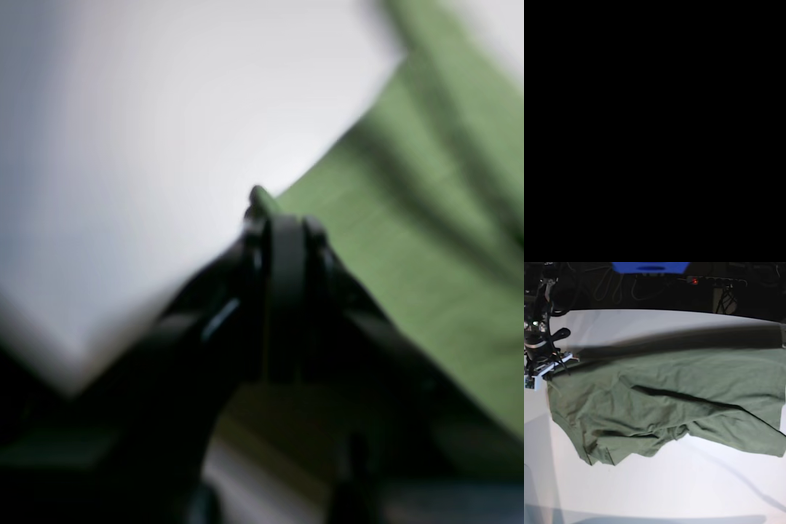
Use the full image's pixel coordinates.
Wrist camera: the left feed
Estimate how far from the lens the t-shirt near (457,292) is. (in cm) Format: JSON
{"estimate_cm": 24.5}
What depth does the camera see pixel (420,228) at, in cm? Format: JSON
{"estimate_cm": 25.5}
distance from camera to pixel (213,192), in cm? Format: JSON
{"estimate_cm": 22.3}
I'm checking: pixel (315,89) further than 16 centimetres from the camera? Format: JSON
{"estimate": true}
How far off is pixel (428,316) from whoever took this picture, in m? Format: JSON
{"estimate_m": 0.236}
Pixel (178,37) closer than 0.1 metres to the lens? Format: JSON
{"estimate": false}
